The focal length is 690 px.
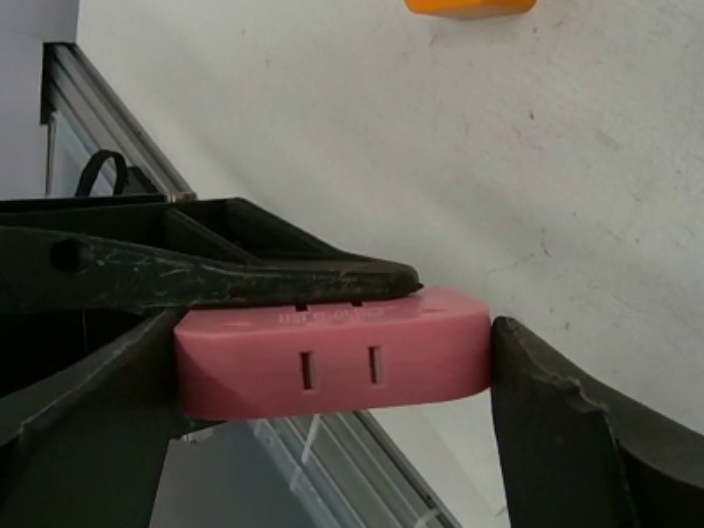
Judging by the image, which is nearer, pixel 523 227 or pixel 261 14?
pixel 523 227

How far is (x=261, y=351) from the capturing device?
0.430 ft

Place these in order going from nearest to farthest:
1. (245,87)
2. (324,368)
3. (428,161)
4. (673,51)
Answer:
1. (324,368)
2. (673,51)
3. (428,161)
4. (245,87)

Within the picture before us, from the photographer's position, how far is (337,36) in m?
0.377

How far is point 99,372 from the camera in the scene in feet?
0.350

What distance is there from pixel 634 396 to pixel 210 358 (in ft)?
0.651

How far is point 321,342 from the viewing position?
131mm

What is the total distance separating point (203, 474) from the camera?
24.08 inches

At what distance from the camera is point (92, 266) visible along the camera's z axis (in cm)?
16.0

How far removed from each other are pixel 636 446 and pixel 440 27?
0.273 meters

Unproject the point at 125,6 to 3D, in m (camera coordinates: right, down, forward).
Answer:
(-0.193, -0.220, 0.585)

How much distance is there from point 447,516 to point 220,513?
0.289 m

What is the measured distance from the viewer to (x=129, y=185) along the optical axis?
609 millimetres

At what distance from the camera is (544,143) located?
28.4 cm

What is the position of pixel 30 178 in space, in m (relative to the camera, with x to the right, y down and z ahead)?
(-0.380, -0.101, 0.818)

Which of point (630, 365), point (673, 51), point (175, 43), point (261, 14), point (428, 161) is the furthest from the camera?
point (175, 43)

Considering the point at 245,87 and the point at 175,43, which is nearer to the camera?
the point at 245,87

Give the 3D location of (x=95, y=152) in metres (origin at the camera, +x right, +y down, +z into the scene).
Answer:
(-0.234, -0.102, 0.632)

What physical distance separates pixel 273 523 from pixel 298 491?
2.21 inches

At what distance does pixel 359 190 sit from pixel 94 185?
0.393 m

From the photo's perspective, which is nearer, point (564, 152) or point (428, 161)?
point (564, 152)

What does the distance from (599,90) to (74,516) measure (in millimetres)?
237

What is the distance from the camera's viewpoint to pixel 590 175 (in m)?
0.270
